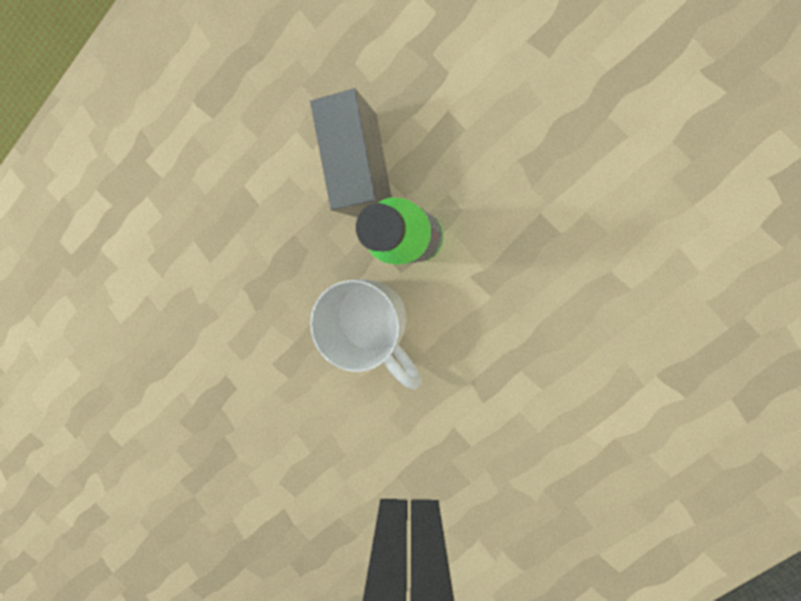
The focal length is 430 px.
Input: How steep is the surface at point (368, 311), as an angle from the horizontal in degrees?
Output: about 0 degrees
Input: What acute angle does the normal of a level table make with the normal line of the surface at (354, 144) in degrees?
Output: about 0 degrees
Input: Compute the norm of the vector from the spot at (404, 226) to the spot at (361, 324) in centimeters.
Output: about 17.8 cm
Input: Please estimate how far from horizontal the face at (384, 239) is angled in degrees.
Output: about 0 degrees
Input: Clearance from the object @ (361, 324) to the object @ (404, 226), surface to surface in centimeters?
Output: about 2.7 cm
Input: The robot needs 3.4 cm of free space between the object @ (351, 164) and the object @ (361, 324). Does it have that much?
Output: yep
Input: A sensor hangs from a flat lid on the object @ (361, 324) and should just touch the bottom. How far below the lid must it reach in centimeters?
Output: about 5.8 cm
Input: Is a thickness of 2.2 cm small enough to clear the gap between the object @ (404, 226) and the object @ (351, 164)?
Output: nope
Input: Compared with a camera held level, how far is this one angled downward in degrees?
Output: about 77 degrees
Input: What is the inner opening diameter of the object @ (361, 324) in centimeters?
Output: about 7.7 cm
